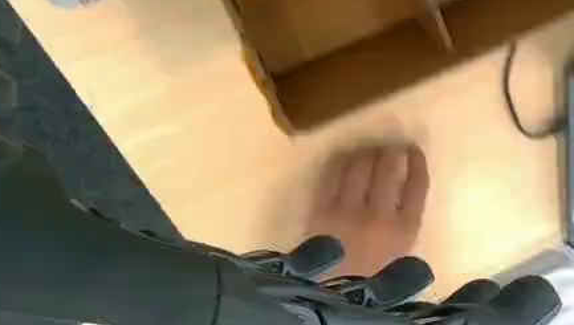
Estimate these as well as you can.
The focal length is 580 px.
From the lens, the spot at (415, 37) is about 350 mm away.
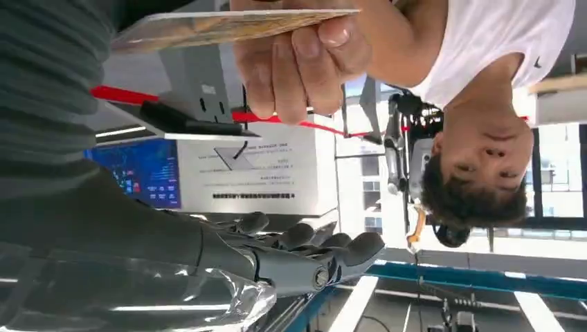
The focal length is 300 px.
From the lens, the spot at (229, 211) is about 5229 mm away.
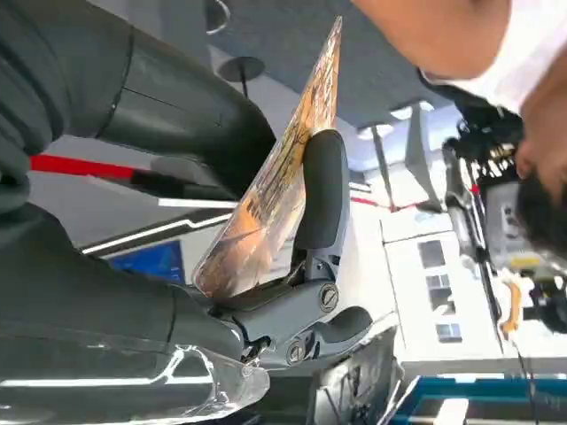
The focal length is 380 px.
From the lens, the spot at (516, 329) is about 1437 mm away.
